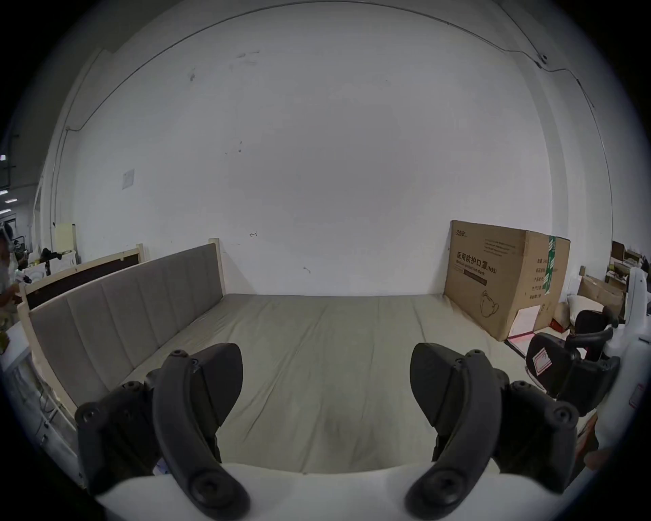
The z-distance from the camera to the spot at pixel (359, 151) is 98 cm.
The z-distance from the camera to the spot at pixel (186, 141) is 98 cm.
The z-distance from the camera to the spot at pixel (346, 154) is 99 cm.
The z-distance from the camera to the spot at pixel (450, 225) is 105 cm.
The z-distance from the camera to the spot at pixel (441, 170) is 97 cm.
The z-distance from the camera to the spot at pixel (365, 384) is 50 cm.
